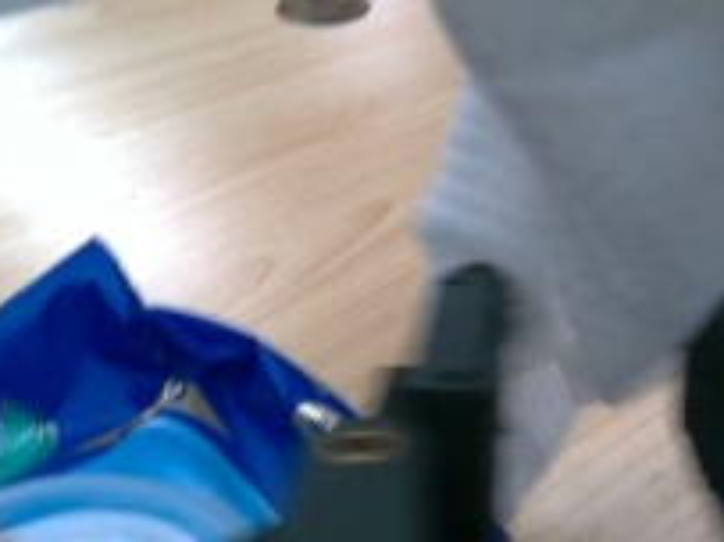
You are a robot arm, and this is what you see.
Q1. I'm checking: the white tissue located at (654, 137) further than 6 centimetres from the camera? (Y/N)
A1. Y

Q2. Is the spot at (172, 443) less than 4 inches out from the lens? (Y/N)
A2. N

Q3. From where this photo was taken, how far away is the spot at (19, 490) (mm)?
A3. 162 millimetres

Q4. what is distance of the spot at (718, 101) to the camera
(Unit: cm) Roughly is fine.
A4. 10 centimetres

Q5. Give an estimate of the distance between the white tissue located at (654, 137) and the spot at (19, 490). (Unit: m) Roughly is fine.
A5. 0.14 metres

